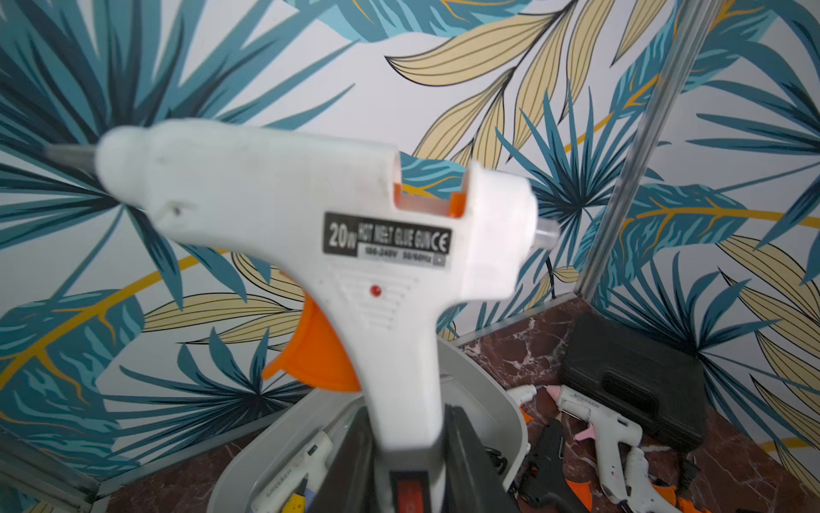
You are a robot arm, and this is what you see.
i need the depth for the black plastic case Approximately 0.558 meters
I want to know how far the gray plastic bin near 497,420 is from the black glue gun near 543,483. Approximately 0.109 meters
